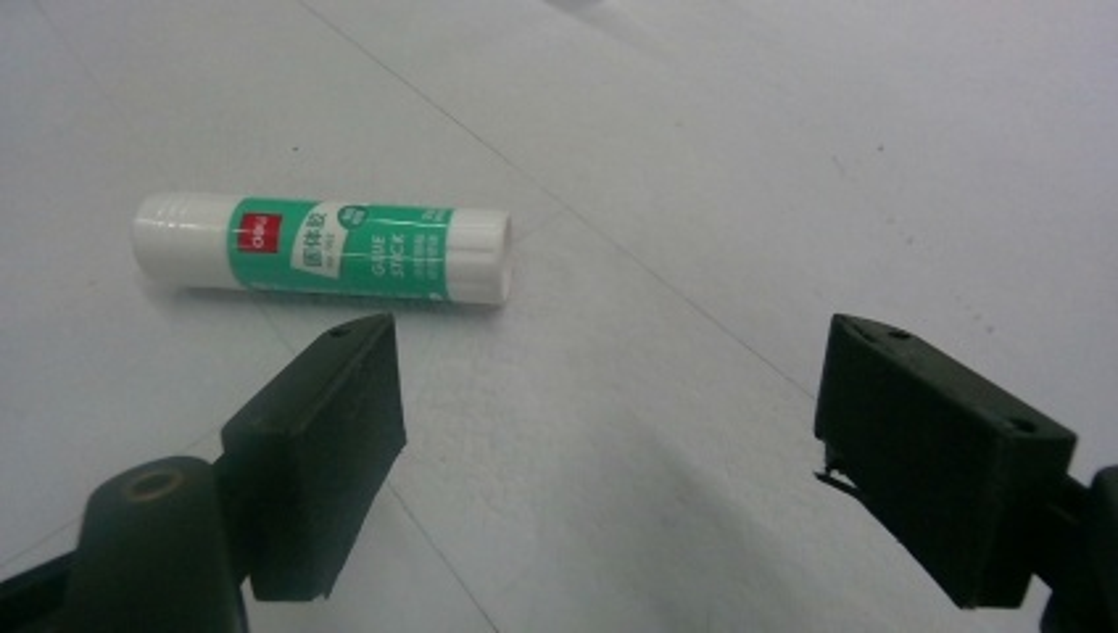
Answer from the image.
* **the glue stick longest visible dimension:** 0.096 metres
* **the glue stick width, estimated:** 0.022 metres
